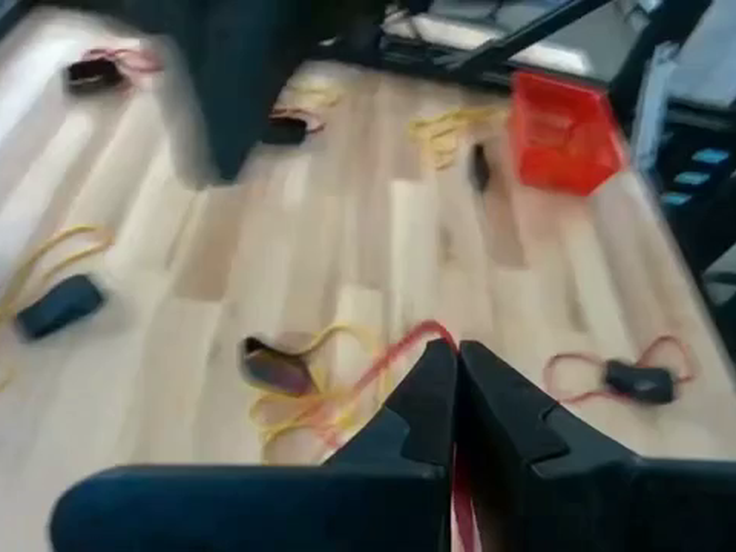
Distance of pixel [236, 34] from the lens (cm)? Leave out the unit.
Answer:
10.7
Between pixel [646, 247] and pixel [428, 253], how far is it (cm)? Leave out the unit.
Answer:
25.6
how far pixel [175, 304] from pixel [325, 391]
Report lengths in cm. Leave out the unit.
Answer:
13.0
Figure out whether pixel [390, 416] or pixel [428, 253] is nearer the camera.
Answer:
pixel [390, 416]
